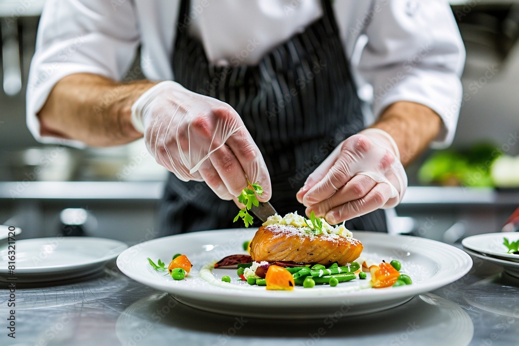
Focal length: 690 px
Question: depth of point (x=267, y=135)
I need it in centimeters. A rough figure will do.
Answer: about 80 centimeters

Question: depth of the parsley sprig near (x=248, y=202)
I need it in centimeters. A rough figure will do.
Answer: about 64 centimeters

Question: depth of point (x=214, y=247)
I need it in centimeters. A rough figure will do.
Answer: about 72 centimeters

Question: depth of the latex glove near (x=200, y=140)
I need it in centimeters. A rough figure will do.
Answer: about 61 centimeters

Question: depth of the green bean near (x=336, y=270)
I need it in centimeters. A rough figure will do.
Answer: about 61 centimeters

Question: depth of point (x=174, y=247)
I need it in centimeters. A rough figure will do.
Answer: about 70 centimeters

